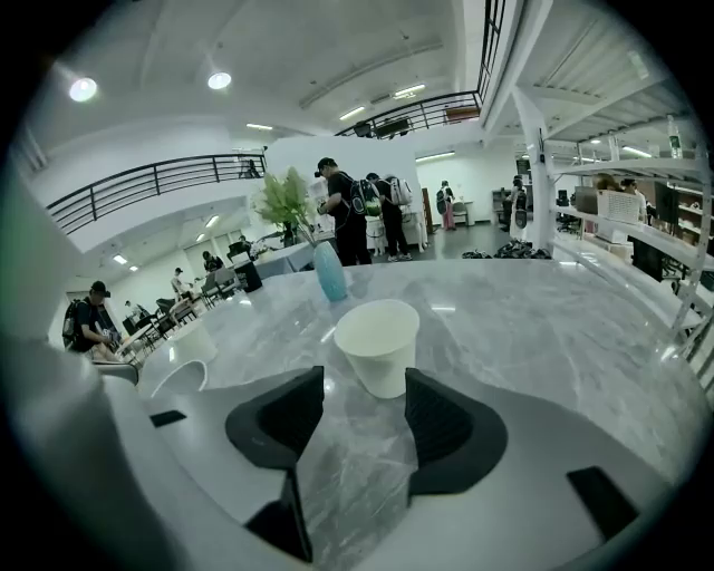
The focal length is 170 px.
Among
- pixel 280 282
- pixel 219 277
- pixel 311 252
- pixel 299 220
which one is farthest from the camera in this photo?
pixel 219 277

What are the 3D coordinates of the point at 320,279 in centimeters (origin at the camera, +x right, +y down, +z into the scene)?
(-8.2, -1.7, 34.1)

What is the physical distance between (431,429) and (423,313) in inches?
7.66

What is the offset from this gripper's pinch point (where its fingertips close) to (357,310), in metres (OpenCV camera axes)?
(0.004, -0.031, 0.055)

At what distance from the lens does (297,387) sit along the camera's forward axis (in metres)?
0.069

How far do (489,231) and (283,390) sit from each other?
4837mm

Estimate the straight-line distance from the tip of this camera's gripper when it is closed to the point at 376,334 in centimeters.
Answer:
3.4

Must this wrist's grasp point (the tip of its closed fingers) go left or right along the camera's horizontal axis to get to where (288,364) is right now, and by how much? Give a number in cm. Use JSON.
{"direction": "left", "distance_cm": 9.4}

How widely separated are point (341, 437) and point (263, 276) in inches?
61.37

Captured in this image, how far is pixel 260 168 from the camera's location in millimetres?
3918

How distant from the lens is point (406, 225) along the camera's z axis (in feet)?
9.640

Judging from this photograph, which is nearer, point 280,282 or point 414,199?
point 280,282

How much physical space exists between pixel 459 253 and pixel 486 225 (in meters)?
2.710

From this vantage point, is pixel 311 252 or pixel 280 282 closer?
pixel 280 282

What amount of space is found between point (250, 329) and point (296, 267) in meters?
1.114

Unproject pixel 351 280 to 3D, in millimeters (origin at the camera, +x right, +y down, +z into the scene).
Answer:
(-23, -19, 449)

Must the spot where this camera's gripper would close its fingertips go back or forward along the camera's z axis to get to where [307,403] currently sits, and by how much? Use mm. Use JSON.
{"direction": "back", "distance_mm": 32}

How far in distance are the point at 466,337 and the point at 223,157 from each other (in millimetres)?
5811

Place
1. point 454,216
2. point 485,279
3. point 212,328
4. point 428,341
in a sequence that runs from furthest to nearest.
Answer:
point 454,216, point 212,328, point 485,279, point 428,341

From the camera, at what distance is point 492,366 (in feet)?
0.448

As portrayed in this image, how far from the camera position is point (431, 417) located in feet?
0.219

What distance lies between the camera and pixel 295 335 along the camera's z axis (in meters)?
0.276

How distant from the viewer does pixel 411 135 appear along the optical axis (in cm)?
348.8

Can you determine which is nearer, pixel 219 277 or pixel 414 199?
pixel 219 277

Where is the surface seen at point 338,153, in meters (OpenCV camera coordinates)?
(-0.477, -2.911, 3.071)

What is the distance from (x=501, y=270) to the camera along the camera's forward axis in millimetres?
298

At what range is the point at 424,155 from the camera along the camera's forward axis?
390.7 centimetres
